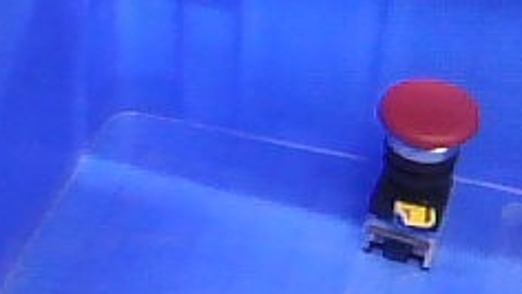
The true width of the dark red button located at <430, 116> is 37 millimetres.
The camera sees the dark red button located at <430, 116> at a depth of 412 millimetres.
